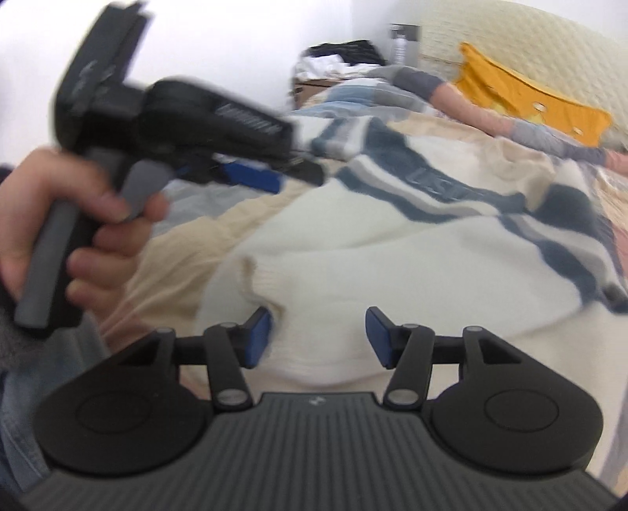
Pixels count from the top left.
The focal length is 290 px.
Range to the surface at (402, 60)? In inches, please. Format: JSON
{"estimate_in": 48.2}
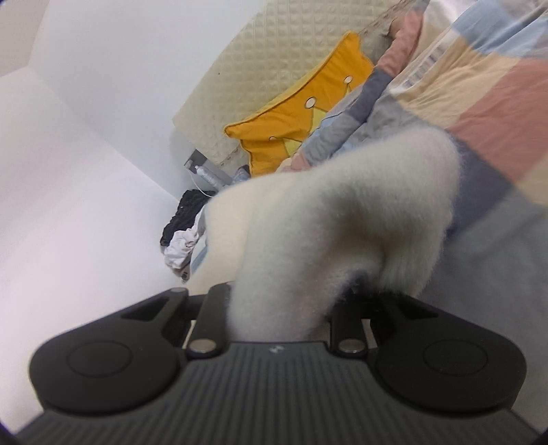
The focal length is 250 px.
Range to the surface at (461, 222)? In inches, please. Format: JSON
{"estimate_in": 9.5}
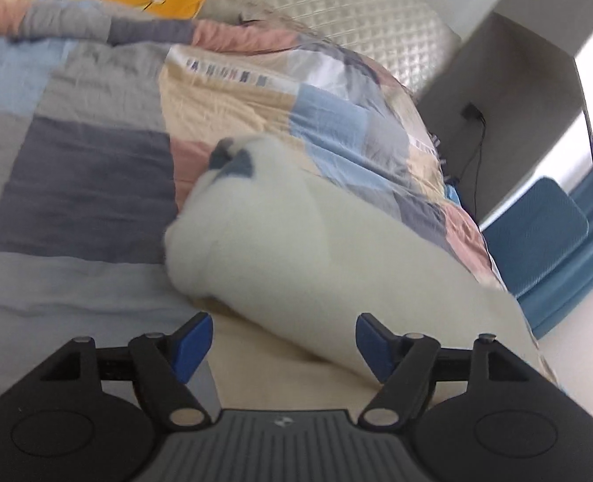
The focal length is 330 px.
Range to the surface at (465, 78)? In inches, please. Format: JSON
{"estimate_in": 49.9}
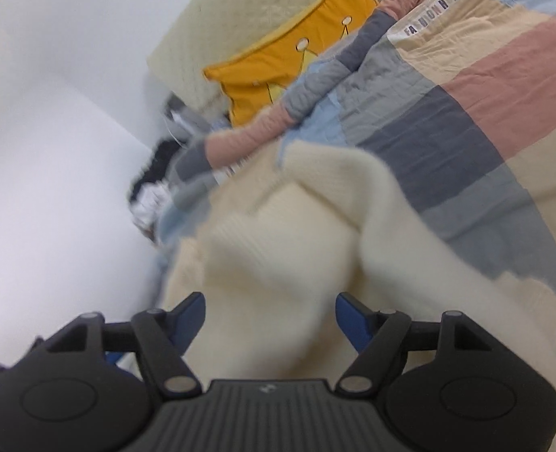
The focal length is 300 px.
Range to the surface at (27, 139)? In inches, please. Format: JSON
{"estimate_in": 39.5}
